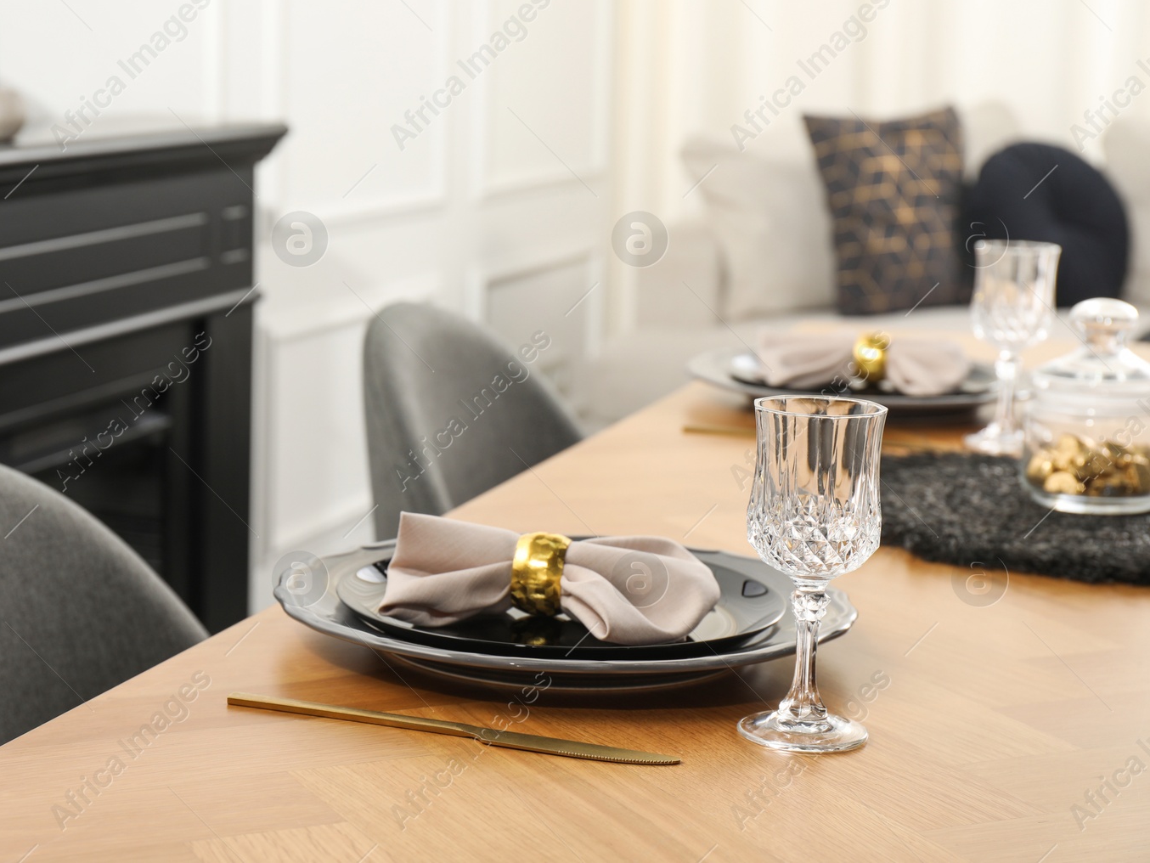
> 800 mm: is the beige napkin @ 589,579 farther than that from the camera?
yes
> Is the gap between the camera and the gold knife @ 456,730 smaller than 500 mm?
no
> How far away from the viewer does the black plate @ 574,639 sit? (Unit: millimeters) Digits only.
1078
